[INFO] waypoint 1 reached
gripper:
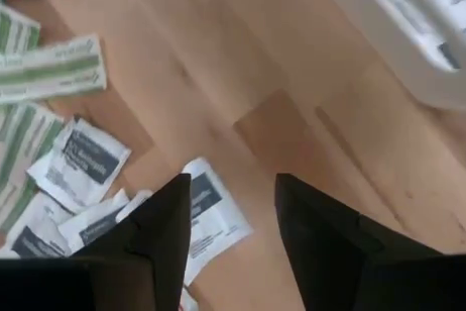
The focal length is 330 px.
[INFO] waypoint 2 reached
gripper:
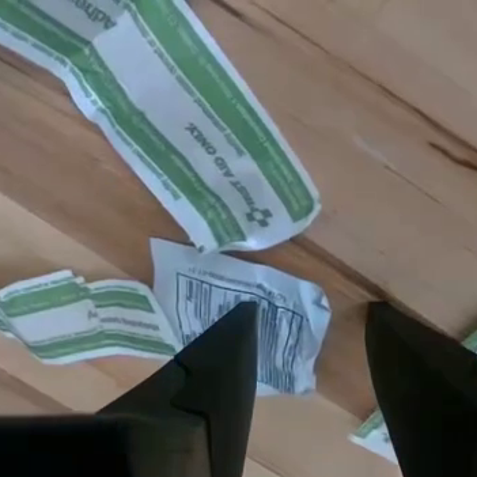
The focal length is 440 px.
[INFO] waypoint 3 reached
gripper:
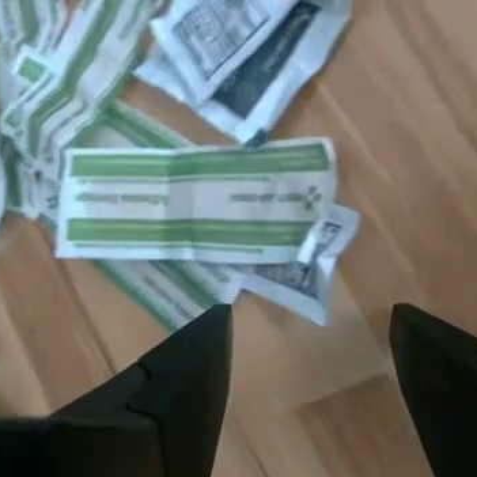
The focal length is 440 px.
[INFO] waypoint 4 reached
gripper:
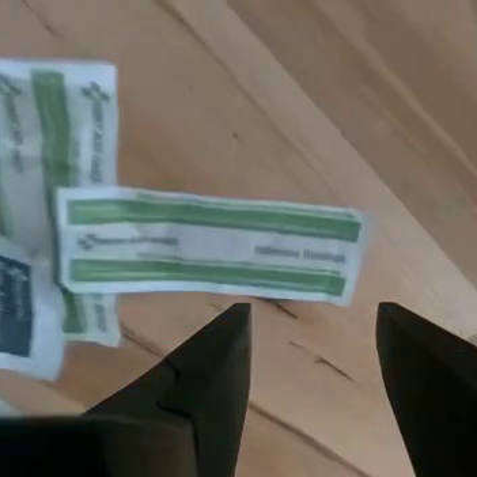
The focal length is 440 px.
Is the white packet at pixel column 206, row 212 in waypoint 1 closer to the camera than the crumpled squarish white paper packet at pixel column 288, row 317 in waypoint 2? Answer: no
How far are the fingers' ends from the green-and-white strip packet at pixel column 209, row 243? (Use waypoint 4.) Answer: 4.4 cm
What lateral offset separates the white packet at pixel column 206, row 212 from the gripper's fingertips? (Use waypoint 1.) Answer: 1.2 cm to the left
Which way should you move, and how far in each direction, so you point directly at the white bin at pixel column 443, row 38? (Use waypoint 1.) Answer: 6.9 cm to the right, then 4.6 cm up
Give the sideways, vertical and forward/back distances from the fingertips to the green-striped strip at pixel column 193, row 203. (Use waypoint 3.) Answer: 3.5 cm to the left, then 2.1 cm up, then 3.0 cm forward
